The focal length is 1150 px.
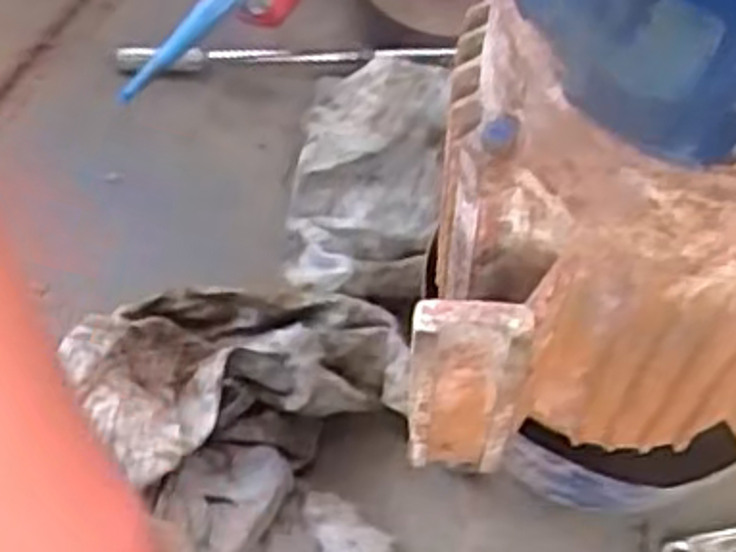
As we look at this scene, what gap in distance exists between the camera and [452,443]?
448 millimetres

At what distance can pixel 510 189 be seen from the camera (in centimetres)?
35.2

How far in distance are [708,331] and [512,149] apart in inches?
3.57

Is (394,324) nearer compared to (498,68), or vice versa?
(498,68)

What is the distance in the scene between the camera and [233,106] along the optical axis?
25.85 inches

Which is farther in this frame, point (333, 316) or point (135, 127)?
point (135, 127)

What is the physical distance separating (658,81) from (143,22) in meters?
0.457

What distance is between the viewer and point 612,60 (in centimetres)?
27.8

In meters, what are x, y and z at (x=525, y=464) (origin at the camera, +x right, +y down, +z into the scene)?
(0.067, 0.081, 0.493)

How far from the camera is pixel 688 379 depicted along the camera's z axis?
400mm

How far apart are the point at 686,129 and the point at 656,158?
0.049 feet

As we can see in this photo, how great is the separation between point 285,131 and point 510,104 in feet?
1.043

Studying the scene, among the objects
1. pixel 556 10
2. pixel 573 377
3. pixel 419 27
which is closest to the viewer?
pixel 556 10

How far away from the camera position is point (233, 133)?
0.651 metres

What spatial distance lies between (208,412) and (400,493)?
0.102 meters

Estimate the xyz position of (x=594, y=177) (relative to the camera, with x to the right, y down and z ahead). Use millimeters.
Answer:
(63, -27, 316)

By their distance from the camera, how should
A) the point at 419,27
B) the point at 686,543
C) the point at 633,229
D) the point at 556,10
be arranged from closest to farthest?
the point at 556,10 → the point at 633,229 → the point at 686,543 → the point at 419,27

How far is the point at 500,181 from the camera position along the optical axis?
0.343 m

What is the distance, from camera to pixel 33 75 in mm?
680

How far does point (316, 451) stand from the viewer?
0.552 metres

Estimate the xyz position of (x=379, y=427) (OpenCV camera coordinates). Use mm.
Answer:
(6, 73, 556)

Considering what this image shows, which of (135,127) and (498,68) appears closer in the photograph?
(498,68)

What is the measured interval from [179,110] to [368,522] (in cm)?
26.4
